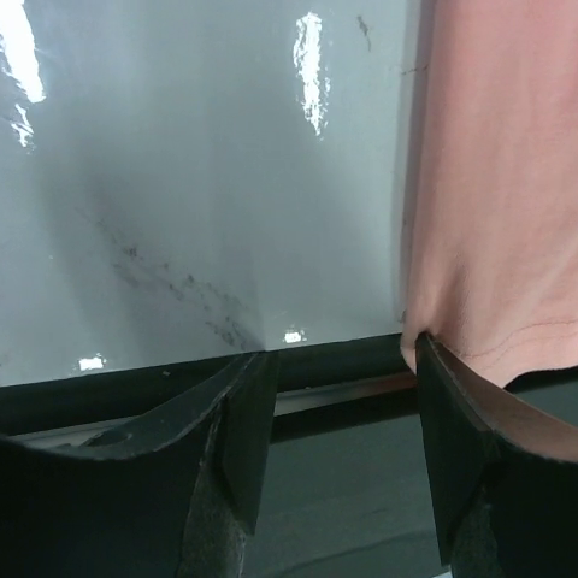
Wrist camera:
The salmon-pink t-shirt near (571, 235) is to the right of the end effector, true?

yep

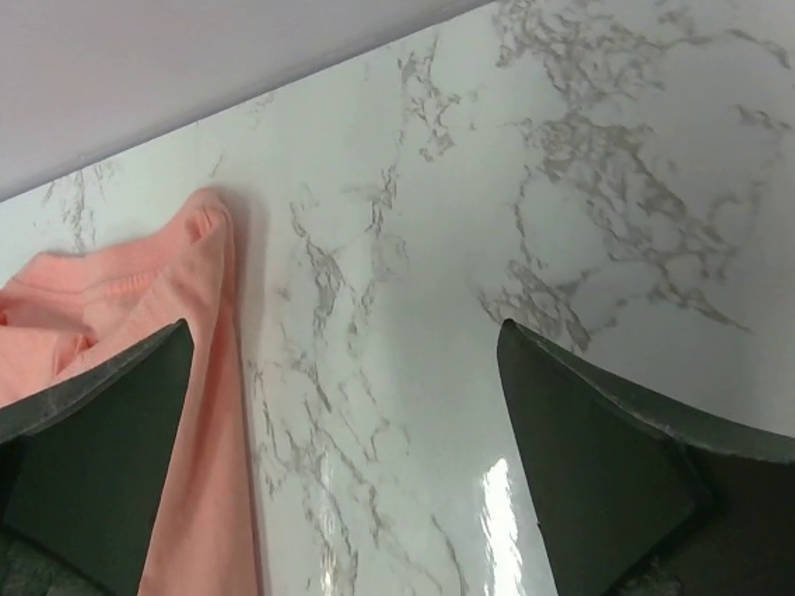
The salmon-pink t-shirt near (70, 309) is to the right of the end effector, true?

nope

